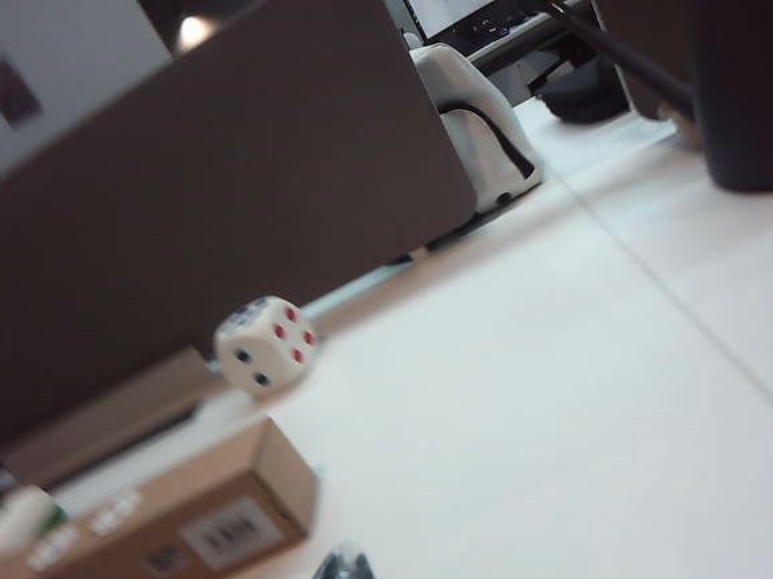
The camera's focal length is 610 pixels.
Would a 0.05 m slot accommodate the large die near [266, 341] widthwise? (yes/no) no
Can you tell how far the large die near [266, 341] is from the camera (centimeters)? 63.6
